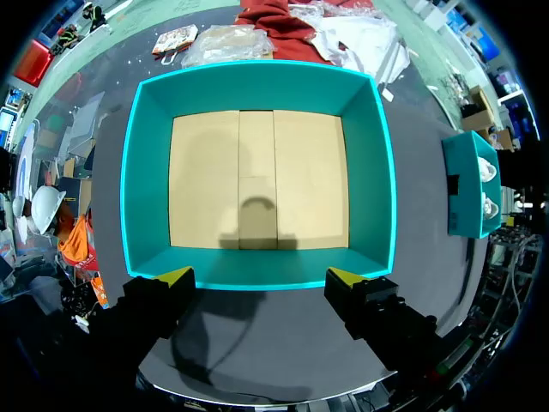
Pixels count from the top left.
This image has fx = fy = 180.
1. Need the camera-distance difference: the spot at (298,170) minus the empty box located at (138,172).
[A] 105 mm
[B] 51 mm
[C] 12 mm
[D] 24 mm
[A] 105 mm
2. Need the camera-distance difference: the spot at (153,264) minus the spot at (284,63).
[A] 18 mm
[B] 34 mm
[B] 34 mm
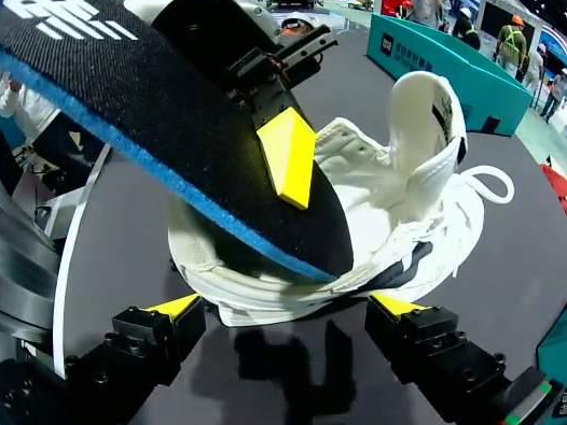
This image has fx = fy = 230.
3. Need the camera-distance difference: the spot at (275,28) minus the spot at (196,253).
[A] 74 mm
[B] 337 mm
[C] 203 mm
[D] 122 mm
[A] 74 mm
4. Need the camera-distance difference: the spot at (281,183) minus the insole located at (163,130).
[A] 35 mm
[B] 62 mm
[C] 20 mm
[A] 35 mm
